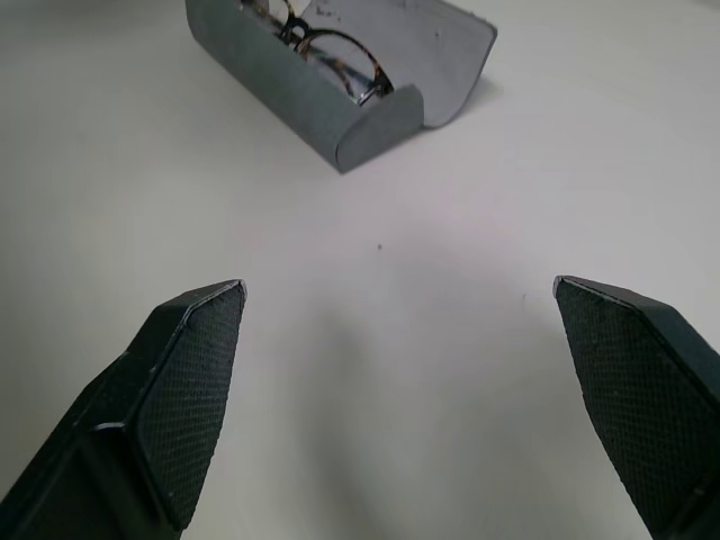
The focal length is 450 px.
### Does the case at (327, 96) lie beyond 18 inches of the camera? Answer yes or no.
no

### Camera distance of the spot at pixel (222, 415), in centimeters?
8.6 centimeters

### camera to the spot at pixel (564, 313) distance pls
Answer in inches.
3.9 inches

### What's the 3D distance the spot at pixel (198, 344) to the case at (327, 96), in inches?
6.8 inches

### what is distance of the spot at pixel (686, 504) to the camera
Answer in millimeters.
61 millimeters

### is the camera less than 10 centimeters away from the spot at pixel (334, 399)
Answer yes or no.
no

